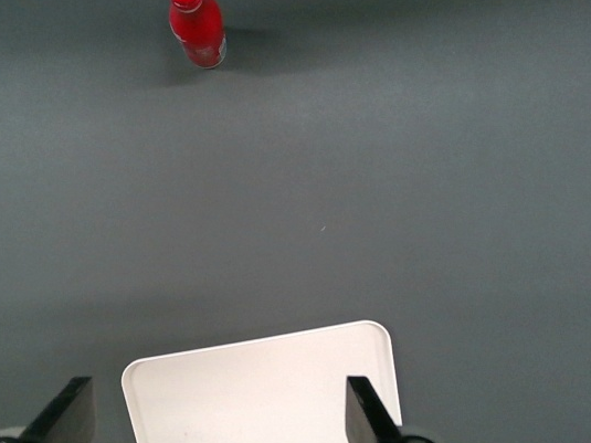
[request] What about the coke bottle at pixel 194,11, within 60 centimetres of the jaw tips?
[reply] yes
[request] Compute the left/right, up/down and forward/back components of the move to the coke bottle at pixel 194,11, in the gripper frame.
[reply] left 3.5 centimetres / up 22.9 centimetres / forward 26.4 centimetres
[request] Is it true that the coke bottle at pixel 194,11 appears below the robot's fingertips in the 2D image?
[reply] no
